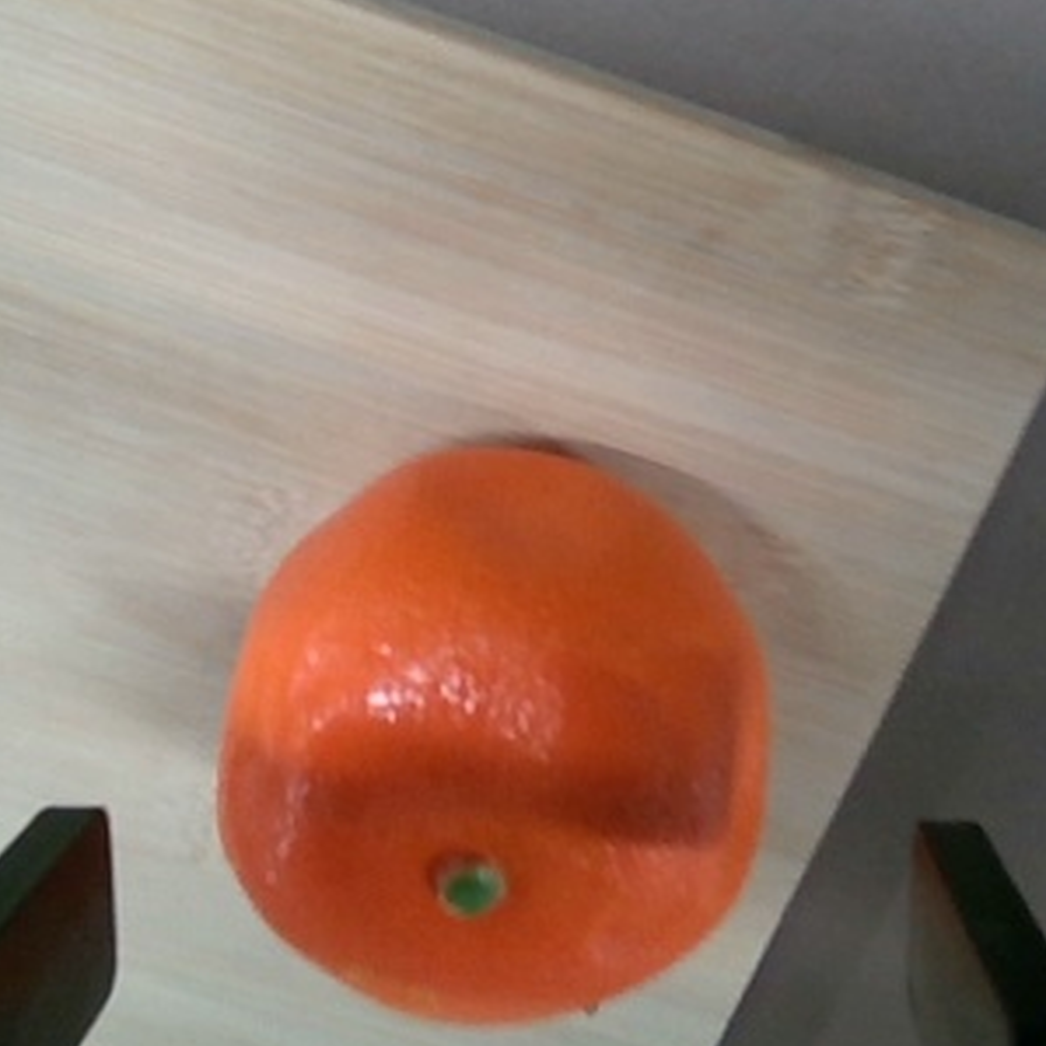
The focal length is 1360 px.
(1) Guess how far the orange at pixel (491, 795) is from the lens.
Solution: The camera is 16 centimeters from the orange at pixel (491, 795).
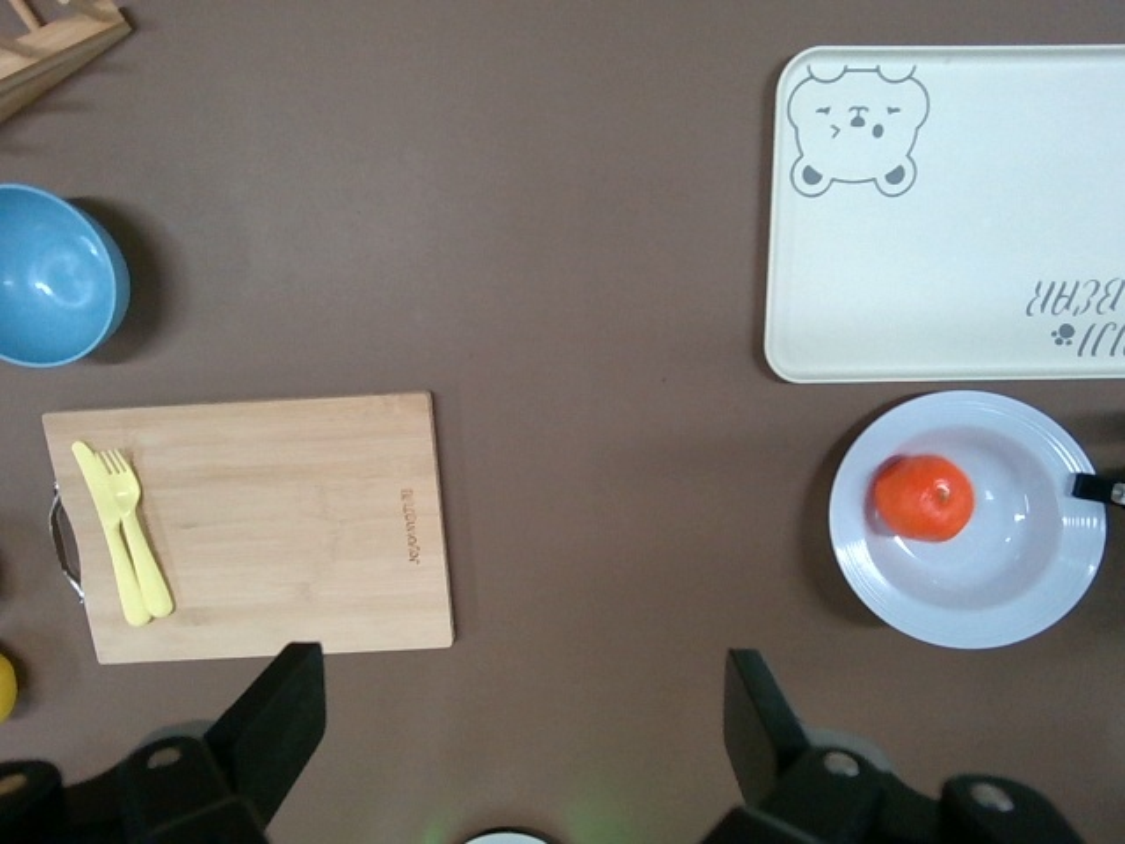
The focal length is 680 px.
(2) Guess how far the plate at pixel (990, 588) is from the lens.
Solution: The camera is 63 centimeters from the plate at pixel (990, 588).
